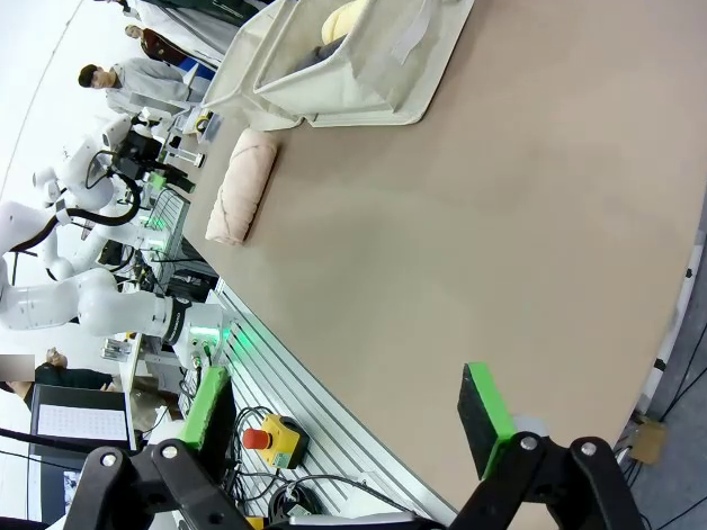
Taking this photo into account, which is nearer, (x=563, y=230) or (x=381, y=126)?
(x=563, y=230)

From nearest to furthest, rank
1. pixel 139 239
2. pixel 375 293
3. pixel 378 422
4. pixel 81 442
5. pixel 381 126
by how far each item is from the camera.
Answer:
pixel 378 422
pixel 375 293
pixel 381 126
pixel 81 442
pixel 139 239

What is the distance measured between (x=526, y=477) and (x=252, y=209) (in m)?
0.693

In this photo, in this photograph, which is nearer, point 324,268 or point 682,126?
point 682,126

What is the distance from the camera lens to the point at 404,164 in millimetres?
453

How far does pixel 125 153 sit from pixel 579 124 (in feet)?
2.530

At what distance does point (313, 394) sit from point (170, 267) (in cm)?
154.6

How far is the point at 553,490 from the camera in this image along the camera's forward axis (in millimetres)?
87

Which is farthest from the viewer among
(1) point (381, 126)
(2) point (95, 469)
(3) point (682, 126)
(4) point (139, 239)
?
(4) point (139, 239)

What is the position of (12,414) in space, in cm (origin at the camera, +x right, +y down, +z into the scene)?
(-361.4, 156.5, 301.4)

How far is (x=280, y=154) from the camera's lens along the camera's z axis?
726 mm

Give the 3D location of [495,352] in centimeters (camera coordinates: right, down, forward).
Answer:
(11.3, 6.9, 30.7)

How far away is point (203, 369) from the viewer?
3.303ft

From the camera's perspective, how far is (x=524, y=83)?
34.8 centimetres

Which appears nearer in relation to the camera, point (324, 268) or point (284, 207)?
point (324, 268)

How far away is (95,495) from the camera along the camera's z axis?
2.75 inches

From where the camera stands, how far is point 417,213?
1.368 feet

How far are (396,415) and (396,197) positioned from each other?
9.13 inches

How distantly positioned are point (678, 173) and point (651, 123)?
4.9cm

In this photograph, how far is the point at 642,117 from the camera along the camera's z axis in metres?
0.250

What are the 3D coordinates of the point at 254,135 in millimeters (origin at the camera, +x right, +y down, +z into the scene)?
(-177, -233, 697)

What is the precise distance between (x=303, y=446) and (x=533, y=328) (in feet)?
1.721

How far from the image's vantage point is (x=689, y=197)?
212 millimetres
